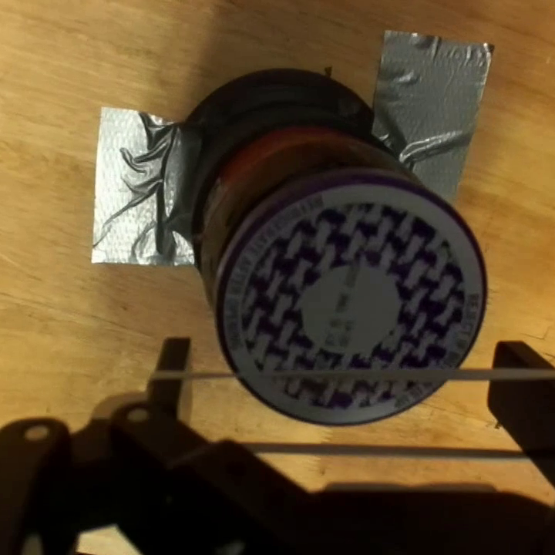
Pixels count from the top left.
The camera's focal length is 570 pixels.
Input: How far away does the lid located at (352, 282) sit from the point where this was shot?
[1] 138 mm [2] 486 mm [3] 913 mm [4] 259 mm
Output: 1
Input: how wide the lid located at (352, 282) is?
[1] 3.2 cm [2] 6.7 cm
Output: 2
